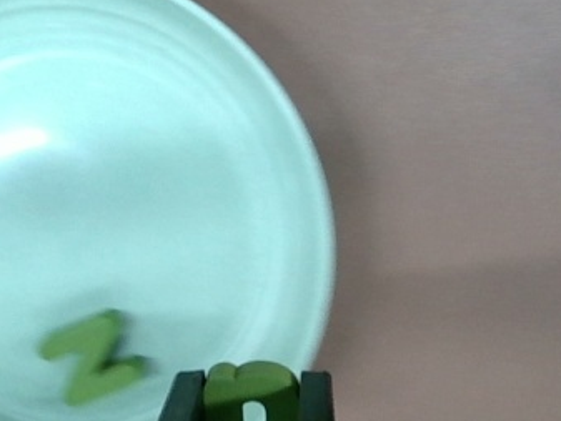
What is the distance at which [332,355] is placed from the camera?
0.831 feet

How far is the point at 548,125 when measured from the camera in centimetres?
23.3

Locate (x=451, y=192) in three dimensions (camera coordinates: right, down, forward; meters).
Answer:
(0.064, -0.007, 0.240)

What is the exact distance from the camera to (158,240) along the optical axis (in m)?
0.24

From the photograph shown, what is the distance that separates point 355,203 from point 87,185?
10.0 centimetres

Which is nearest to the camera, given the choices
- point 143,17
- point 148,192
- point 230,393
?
point 230,393

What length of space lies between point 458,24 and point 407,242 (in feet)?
0.27

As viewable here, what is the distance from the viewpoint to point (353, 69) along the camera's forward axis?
23.4 centimetres

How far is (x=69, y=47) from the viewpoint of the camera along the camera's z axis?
0.23 m

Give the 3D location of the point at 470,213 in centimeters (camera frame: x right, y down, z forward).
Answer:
(7.1, 0.1, 24.1)

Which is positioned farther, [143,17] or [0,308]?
[0,308]

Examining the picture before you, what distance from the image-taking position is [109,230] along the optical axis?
9.61 inches

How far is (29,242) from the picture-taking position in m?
0.25

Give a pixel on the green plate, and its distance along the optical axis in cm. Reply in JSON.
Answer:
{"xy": [44, 152], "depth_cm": 24.0}

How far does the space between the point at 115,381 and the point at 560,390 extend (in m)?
0.17

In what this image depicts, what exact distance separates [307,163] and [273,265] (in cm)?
4.3

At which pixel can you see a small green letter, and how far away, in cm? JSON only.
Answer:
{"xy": [252, 383], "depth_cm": 14.7}

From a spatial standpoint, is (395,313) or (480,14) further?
(395,313)

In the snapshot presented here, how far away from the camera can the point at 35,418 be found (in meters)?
0.26
